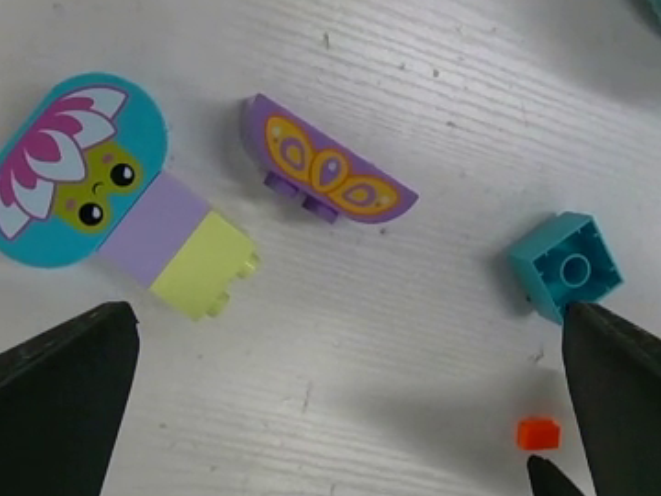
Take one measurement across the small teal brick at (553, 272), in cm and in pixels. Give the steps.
True size ≈ 3.5 cm
Opposite edges: (526, 289), (603, 243)
Size in the image = √((603 − 526)² + (289 − 243)²) = 90 px
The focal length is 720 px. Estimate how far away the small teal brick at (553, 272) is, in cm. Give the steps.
Depth = focal length × true size ÷ size in the image = 720 × 3.5 ÷ 90 = 28.0 cm
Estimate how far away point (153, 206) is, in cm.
22.0
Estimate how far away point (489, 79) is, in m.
0.279
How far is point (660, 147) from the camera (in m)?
0.305
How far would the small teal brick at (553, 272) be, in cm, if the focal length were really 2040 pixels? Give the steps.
Depth = focal length × true size ÷ size in the image = 2040 × 3.5 ÷ 90 = 79.3 cm
